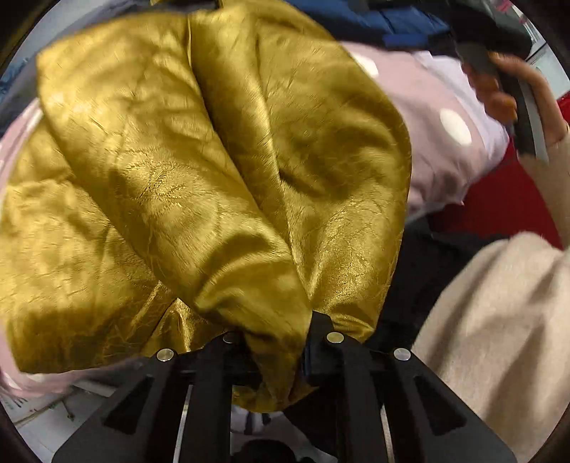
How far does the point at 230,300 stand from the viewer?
0.249 ft

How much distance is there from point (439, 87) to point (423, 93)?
0.058 metres

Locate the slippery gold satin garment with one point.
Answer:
(200, 171)

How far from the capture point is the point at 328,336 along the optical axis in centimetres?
7.3

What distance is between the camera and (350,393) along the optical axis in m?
0.049

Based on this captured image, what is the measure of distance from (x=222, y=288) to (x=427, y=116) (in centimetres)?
35.4

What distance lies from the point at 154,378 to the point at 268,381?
47mm

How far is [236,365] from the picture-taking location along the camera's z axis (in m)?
0.065

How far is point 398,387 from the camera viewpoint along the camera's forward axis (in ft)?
0.162

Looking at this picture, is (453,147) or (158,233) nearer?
(158,233)

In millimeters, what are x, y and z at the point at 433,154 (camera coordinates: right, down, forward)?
(209, -119, 238)

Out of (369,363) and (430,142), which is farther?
(430,142)

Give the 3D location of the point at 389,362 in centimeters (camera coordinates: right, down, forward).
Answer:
(3.6, 4.3, 6.0)

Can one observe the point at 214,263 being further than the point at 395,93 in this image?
No

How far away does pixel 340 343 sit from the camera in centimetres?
7.0

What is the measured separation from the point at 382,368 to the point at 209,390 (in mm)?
57

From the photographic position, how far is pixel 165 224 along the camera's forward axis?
0.076 metres

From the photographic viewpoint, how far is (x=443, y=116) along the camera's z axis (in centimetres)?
24.2
